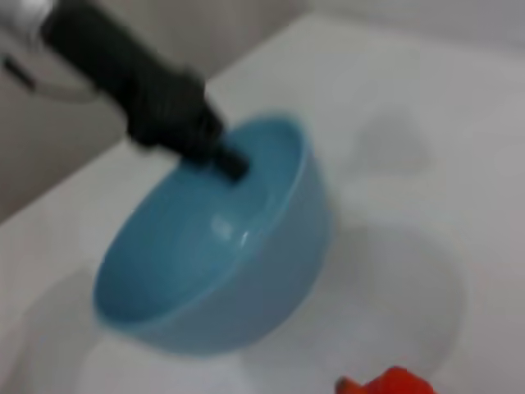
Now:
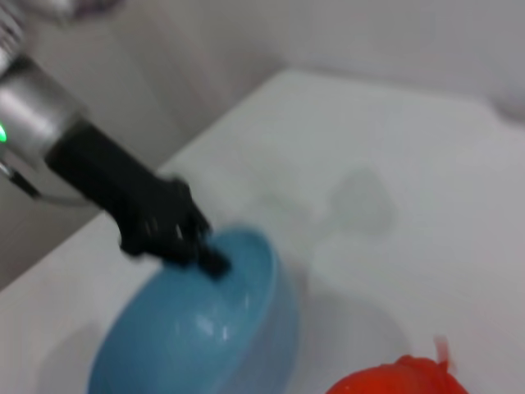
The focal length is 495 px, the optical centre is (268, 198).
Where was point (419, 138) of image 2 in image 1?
[448, 97]
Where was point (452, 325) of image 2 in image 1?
[474, 298]
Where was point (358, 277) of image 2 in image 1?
[372, 241]
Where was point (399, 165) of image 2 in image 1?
[424, 124]
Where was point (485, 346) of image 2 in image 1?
[510, 323]
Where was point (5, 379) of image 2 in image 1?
out of view
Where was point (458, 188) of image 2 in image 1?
[488, 152]
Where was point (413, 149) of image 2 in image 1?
[440, 108]
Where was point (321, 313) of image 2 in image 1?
[329, 276]
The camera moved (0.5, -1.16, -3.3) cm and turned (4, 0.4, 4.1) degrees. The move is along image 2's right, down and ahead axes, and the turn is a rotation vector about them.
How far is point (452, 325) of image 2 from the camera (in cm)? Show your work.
In image 1: (474, 298)
Lens distortion: small
Corrected for the turn = (474, 298) rotated by (-4, -0.4, -4.1) degrees = (481, 319)
Parallax in x = 481 - 452 = 29 px
Pixels from centre = 481 - 268 = 213 px
Depth = (focal length · move right - pixels from centre · move ahead) / parallax = (495 · 0.5 - 213 · (-3.3)) / 29 = (247.5 - (-702.9)) / 29 = 950.4 / 29 = 32.8 cm
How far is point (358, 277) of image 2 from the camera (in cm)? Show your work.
In image 1: (372, 241)
Lens distortion: small
Corrected for the turn = (372, 241) rotated by (-4, -0.4, -4.1) degrees = (373, 268)
Parallax in x = 373 - 358 = 15 px
Pixels from centre = 373 - 268 = 105 px
Depth = (focal length · move right - pixels from centre · move ahead) / parallax = (495 · 0.5 - 105 · (-3.3)) / 15 = (247.5 - (-346.5)) / 15 = 594 / 15 = 39.6 cm
